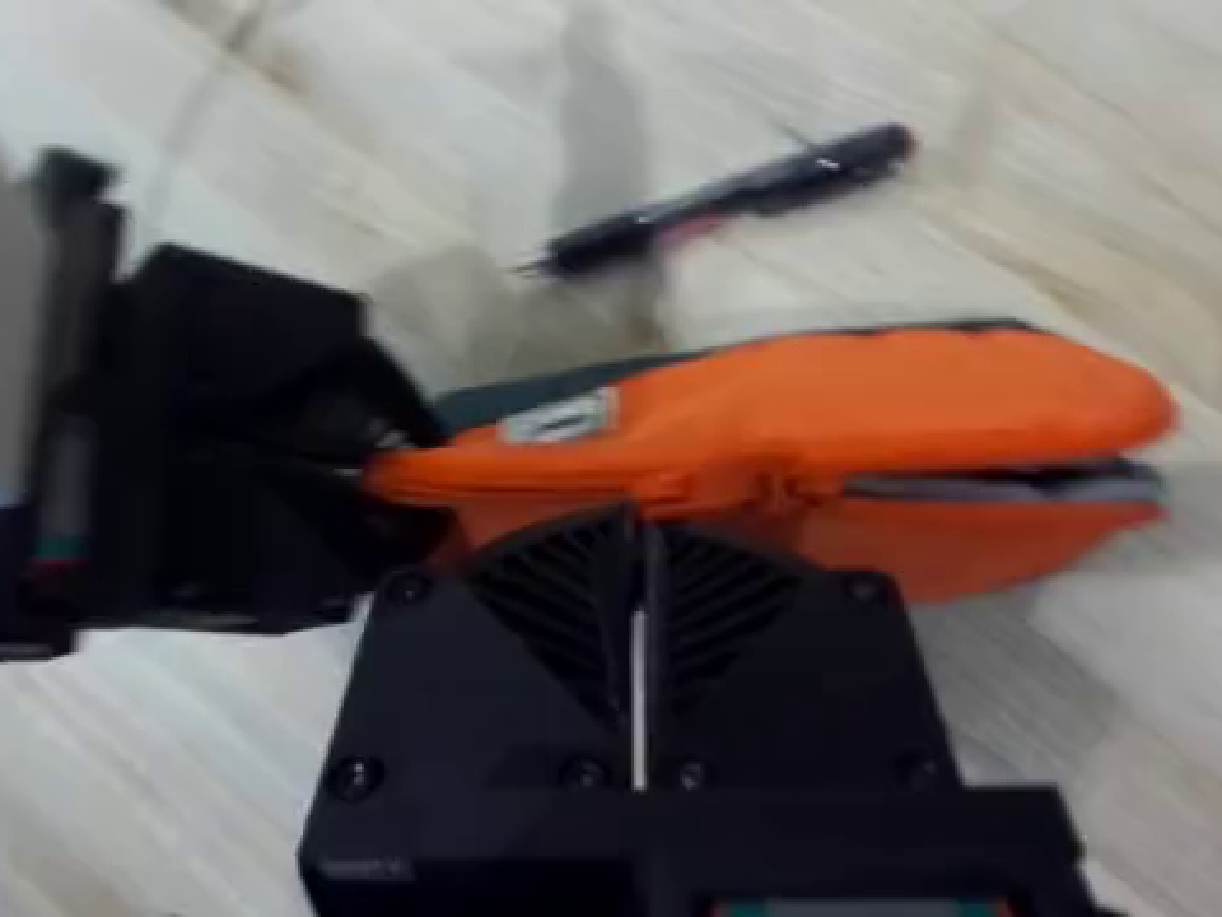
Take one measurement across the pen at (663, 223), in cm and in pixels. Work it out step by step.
Real size: about 13.9 cm
Endpoints: (523, 270), (915, 140)
Apparent size = sqrt((915 - 523)^2 + (270 - 140)^2) = 413 px
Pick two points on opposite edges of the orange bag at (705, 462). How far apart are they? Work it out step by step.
Real size: about 19.2 cm
Endpoints: (372, 462), (1129, 462)
Apparent size = 1129 - 372 = 757 px
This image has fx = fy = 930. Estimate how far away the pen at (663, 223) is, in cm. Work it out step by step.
Depth = focal length * real size / apparent size = 930 * 13.9 / 413 = 31.3 cm
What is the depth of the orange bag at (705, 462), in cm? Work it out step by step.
Depth = focal length * real size / apparent size = 930 * 19.2 / 757 = 23.6 cm
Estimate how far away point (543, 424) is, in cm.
27.8
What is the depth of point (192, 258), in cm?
21.2
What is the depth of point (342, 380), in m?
0.242
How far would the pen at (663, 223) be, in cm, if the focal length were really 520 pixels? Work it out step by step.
Depth = focal length * real size / apparent size = 520 * 13.9 / 413 = 17.5 cm
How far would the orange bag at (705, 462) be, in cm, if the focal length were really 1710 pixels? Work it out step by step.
Depth = focal length * real size / apparent size = 1710 * 19.2 / 757 = 43.4 cm
